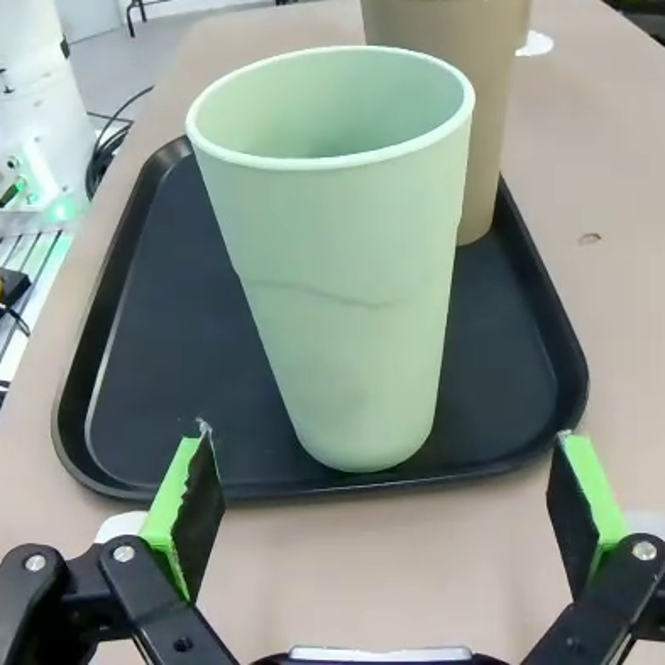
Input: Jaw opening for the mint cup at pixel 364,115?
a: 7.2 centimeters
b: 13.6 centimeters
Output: a
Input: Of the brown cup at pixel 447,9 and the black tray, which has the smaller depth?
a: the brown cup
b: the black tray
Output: a
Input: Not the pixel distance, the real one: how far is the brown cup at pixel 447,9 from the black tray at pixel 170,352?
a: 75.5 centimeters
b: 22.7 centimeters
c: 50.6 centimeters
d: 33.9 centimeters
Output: b
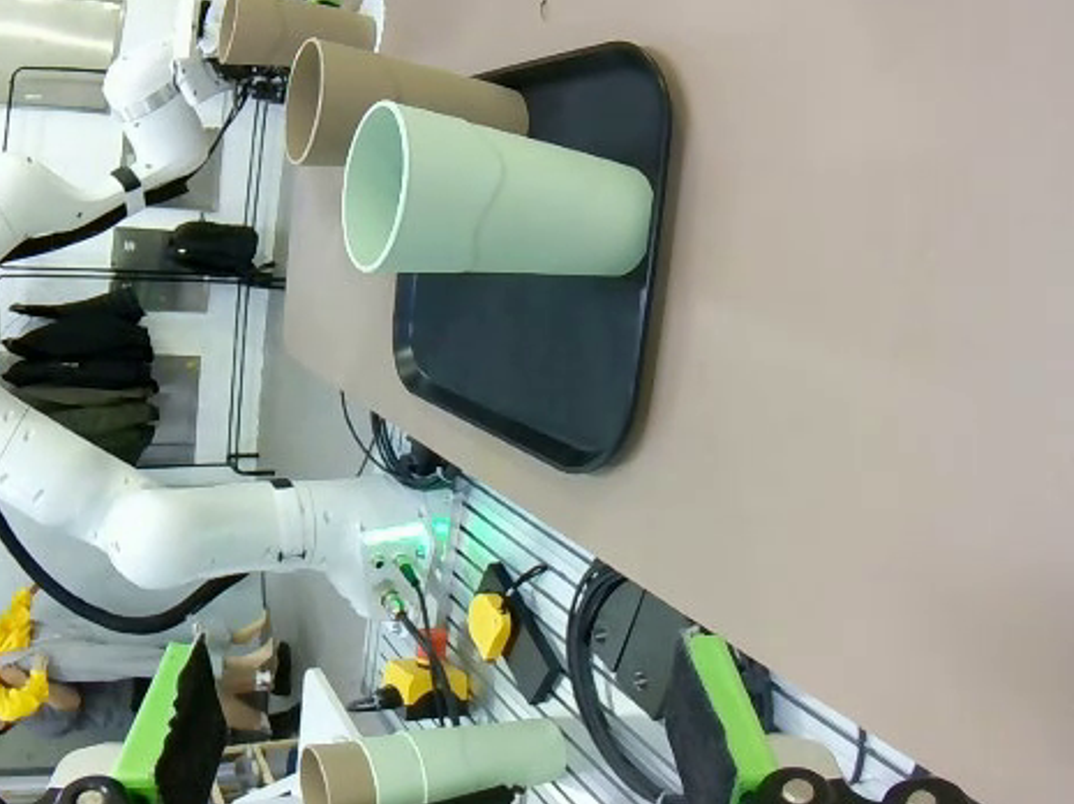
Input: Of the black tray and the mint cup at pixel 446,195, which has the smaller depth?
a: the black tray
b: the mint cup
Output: b
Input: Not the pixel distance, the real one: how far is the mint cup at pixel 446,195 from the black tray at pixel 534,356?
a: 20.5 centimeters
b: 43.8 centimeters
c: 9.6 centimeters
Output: a
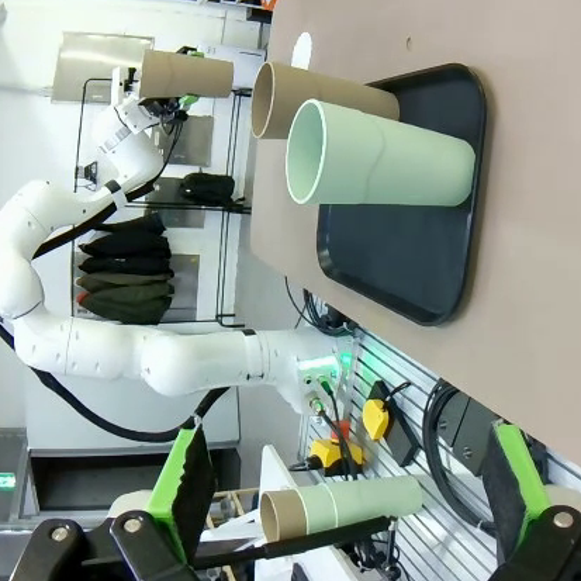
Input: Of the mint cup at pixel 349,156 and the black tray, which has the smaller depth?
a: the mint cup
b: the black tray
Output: a
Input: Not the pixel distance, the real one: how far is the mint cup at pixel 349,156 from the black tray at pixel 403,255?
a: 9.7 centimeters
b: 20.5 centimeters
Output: b
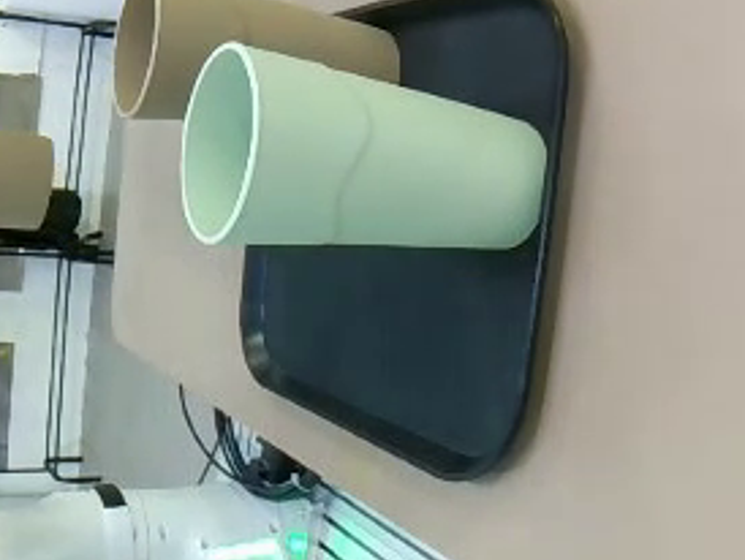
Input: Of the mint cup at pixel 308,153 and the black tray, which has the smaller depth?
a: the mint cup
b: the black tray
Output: a
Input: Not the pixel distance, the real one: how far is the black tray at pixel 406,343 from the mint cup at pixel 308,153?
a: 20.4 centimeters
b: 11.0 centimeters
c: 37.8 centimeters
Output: a
